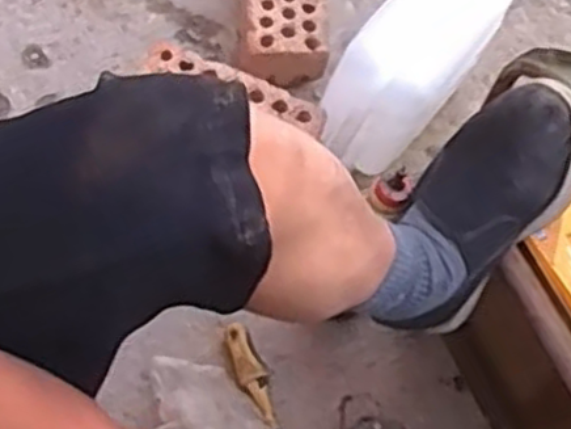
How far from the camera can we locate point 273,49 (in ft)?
3.62

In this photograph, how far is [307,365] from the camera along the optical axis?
3.279 ft

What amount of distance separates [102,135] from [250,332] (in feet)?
2.08

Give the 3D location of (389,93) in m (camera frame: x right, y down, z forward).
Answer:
(0.114, -0.135, 0.978)

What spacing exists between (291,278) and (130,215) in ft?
0.54

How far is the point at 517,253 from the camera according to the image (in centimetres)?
77.8

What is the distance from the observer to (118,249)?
37.8 cm

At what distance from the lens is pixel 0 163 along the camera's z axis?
40.4 cm

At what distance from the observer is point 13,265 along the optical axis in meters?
0.38

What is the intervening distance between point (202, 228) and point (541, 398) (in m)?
0.62

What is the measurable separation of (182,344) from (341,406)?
0.18m

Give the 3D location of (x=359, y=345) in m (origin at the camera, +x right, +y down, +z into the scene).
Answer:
(0.079, 0.143, 1.018)

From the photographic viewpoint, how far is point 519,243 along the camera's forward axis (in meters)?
0.77

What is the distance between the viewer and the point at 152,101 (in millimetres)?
389

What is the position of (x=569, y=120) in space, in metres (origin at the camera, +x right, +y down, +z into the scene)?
(0.214, -0.074, 0.691)

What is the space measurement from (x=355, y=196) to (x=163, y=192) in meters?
0.22

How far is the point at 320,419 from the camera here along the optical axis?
976 mm
